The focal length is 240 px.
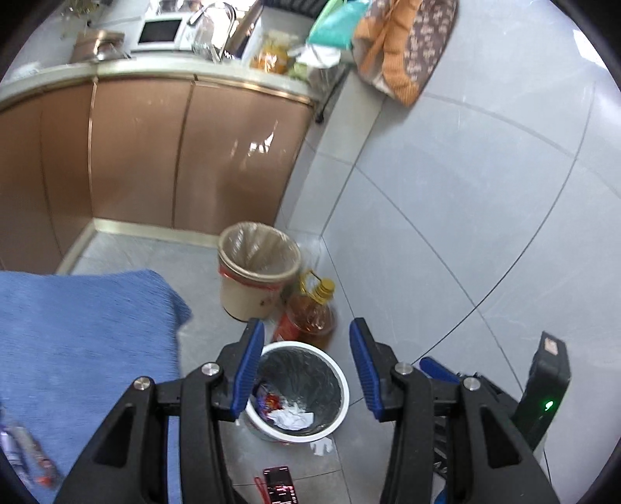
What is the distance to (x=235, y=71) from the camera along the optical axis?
0.583 metres

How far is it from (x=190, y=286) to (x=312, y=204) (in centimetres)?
57.5

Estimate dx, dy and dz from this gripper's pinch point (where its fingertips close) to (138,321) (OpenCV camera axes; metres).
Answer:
(-0.220, 0.044, 0.115)

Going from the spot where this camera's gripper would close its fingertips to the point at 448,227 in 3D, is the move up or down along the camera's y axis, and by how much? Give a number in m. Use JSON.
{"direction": "up", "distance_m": 0.097}

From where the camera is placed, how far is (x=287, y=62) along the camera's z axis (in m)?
0.929

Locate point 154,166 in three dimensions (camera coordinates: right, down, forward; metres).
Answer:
(-0.600, -0.368, 0.737)

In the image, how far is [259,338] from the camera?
10.4 centimetres

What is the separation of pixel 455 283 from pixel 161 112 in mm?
1002

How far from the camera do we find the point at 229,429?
0.531 m

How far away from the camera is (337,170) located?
29.30 inches

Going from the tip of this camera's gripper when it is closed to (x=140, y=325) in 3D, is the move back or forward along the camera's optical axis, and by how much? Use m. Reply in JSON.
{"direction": "forward", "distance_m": 0.113}

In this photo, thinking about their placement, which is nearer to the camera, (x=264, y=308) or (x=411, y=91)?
(x=411, y=91)

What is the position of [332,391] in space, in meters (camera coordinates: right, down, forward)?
(0.061, 0.321, 0.522)

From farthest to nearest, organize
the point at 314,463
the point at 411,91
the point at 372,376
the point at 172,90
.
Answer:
the point at 172,90
the point at 314,463
the point at 411,91
the point at 372,376

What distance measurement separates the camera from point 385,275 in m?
0.545

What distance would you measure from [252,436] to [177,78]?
1.169 meters

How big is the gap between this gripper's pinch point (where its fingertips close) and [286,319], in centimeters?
56.8

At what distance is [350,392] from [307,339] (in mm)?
205

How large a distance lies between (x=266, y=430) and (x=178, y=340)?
255 mm

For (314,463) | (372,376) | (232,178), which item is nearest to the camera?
(372,376)

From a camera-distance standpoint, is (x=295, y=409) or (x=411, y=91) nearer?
(x=411, y=91)

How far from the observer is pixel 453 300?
14.09 inches

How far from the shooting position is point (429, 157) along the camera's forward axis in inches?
17.11

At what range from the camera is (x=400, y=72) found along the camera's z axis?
43.1cm

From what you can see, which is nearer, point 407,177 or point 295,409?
point 407,177

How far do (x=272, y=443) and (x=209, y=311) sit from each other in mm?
515

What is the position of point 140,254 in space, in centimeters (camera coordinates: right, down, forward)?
(-74.4, -2.7, 87.2)
